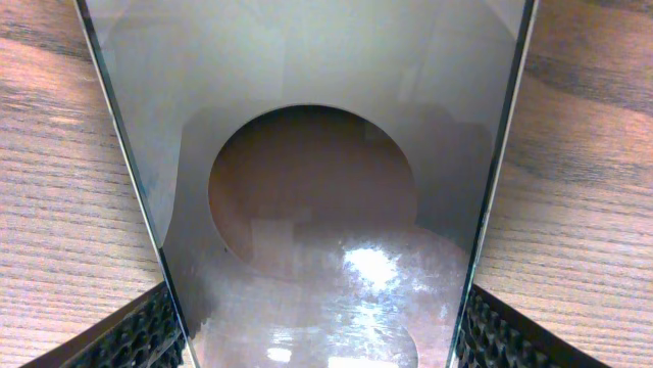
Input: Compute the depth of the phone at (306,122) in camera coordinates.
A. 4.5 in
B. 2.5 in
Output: B
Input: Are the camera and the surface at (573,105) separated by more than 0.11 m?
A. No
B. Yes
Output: A
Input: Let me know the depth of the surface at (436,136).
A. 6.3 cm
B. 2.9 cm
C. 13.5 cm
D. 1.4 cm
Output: A
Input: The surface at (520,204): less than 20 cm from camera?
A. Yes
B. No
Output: A
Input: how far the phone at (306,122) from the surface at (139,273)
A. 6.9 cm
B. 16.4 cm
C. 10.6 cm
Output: A
